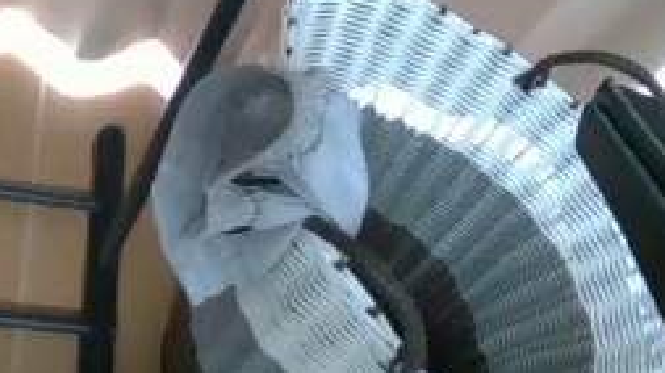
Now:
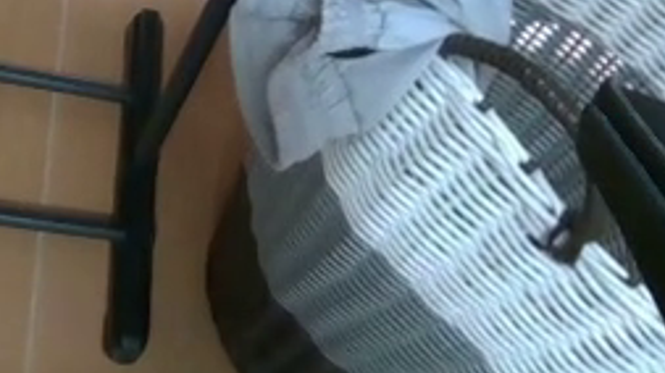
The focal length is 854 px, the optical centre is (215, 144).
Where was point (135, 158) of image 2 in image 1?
[97, 263]
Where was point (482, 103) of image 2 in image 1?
[338, 263]
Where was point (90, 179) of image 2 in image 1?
[61, 280]
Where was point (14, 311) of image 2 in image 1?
out of view
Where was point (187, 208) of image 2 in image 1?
[143, 303]
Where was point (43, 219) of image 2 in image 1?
[18, 319]
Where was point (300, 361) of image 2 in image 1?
out of view
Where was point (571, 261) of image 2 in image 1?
out of view
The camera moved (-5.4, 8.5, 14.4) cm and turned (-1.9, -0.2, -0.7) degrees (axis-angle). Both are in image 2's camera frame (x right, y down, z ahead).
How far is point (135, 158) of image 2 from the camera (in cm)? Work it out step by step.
Match in image 1: (97, 263)
Lens distortion: small
Corrected for the turn = (97, 263) rotated by (1.9, 0.2, 0.7) degrees = (99, 233)
Shift in y = 233 - 158 = 75 px
Pixels from centre = 233 - 144 = 89 px
Depth = (focal length * move down - pixels from centre * move ahead) / shift = (854 * 8.5 - 89 * 14.4) / 75 = (7259 - 1281.6) / 75 = 5977.4 / 75 = 79.7 cm
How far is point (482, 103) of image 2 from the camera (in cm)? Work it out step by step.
Match in image 1: (338, 263)
Lens distortion: small
Corrected for the turn = (338, 263) rotated by (1.9, 0.2, 0.7) degrees = (339, 236)
Shift in x = 339 - 482 = -143 px
Pixels from centre = 339 - 215 = 124 px
Depth = (focal length * move right - pixels from centre * move ahead) / shift = (854 * (-5.4) - 124 * 14.4) / (-143) = (-4611.6 - 1785.6) / (-143) = -6397.2 / (-143) = 44.7 cm
